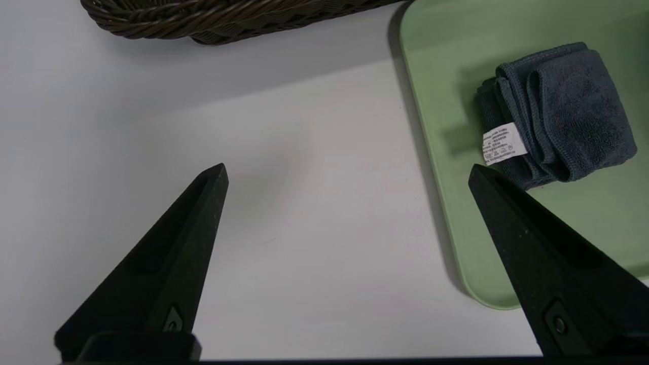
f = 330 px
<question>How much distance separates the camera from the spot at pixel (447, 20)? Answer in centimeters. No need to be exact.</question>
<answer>28 centimeters</answer>
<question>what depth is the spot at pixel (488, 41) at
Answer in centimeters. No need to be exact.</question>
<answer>28 centimeters</answer>
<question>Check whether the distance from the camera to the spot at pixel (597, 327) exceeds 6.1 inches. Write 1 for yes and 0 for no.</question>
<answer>0</answer>
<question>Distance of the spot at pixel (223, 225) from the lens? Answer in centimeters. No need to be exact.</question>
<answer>28 centimeters</answer>
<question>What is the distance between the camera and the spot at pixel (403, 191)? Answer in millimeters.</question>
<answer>278 millimeters</answer>
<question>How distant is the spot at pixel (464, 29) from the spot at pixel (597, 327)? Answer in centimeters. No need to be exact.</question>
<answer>28 centimeters</answer>
